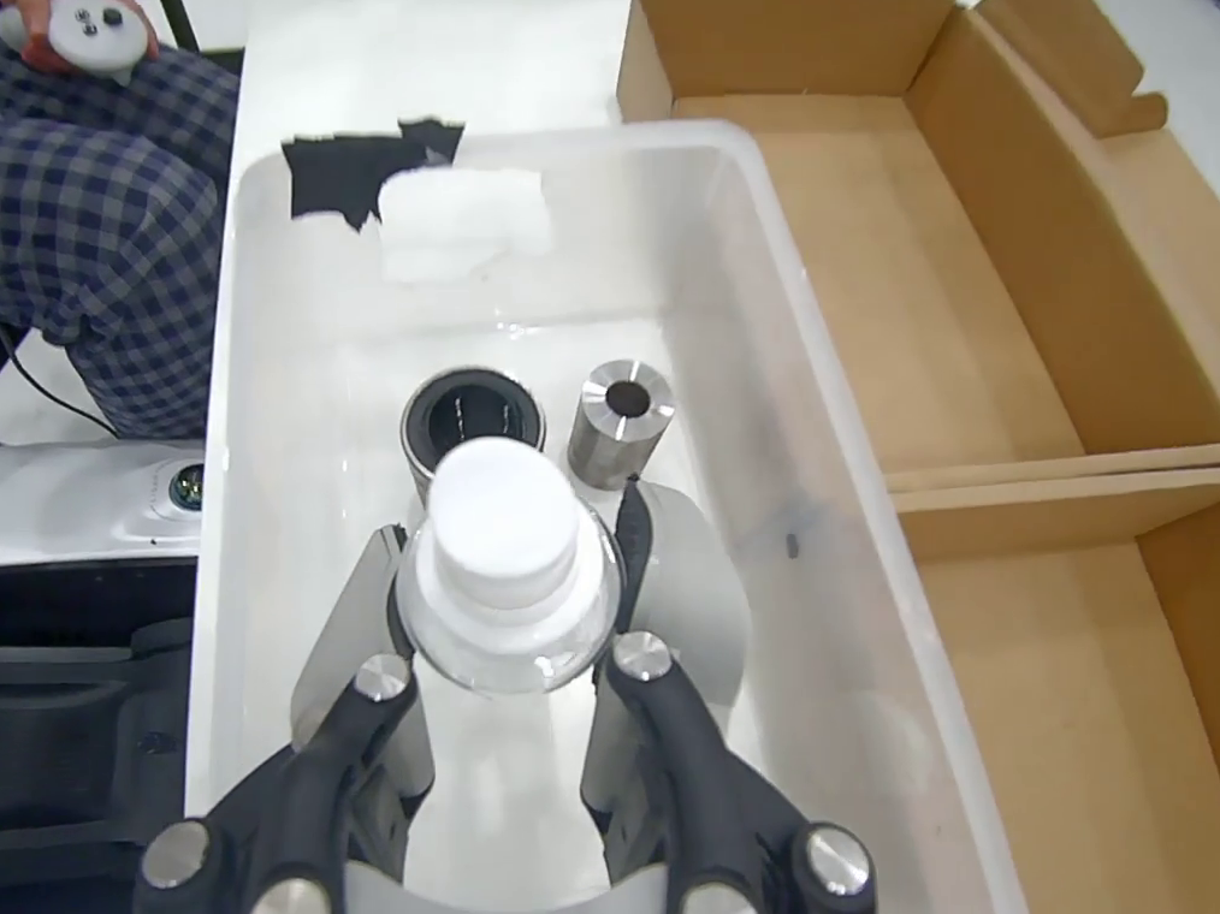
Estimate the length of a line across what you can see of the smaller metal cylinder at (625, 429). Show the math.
Real span ≈ 3.5 cm
Endpoints: (578, 402), (654, 445)
Span in pixels = sqrt((654 - 578)^2 + (445 - 402)^2) = 87 px
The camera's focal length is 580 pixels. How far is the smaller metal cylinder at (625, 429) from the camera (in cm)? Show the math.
Depth = focal length * real span / span in pixels = 580 * 3.5 / 87 = 23.3 cm
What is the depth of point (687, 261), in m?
0.269
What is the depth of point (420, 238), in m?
0.246
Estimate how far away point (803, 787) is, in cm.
21.1
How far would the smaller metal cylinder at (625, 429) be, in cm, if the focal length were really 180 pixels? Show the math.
Depth = focal length * real span / span in pixels = 180 * 3.5 / 87 = 7.2 cm
